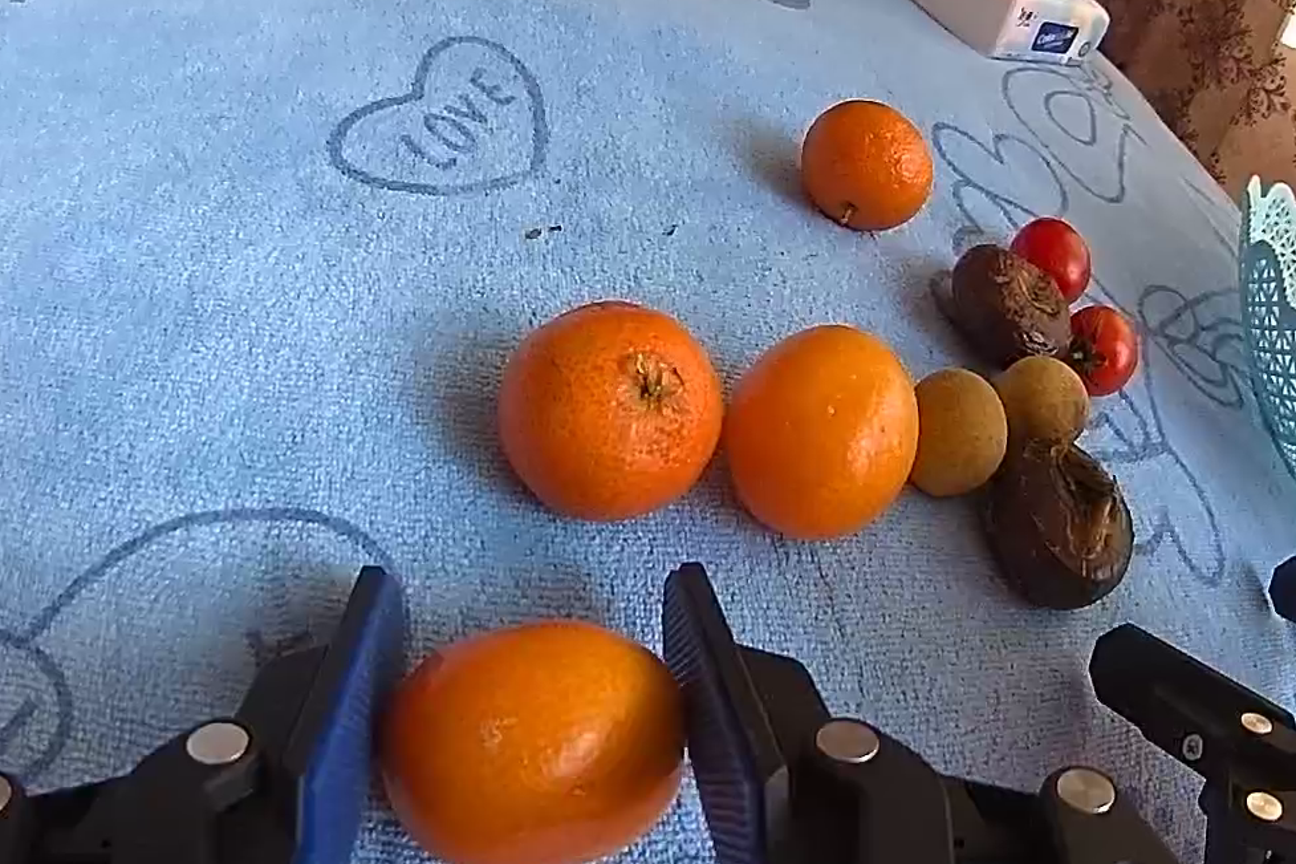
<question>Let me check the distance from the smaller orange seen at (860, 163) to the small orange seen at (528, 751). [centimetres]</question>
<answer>18.6 cm</answer>
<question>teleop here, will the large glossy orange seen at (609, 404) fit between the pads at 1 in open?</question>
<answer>no</answer>
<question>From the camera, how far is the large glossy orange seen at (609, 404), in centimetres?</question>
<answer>13.1 cm</answer>
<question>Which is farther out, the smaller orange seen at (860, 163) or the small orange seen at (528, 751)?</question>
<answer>the smaller orange</answer>
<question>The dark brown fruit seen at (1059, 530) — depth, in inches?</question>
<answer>5.7 in</answer>
